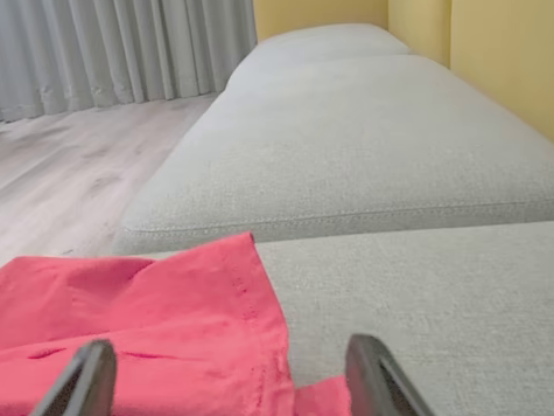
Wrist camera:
<question>Along the viewing direction, how far away is point [177, 56]?
[a] 373.6 centimetres
[b] 81.2 centimetres
[c] 37.8 centimetres
[d] 174.2 centimetres</question>
<answer>a</answer>
<question>Estimate the camera's range to point [58, 9].
[a] 678.3 centimetres
[b] 1249.6 centimetres
[c] 368.1 centimetres
[d] 2302.3 centimetres</question>
<answer>c</answer>
<question>how far away is point [202, 140] from the camera in this shot
[a] 90.5 centimetres
[b] 195.5 centimetres
[c] 133.0 centimetres
[d] 287.2 centimetres</question>
<answer>a</answer>
<question>Kindly provide the distance between point [450, 53] and point [202, 140].
[a] 16.1 centimetres
[b] 29.1 centimetres
[c] 52.6 centimetres
[d] 95.2 centimetres</question>
<answer>d</answer>
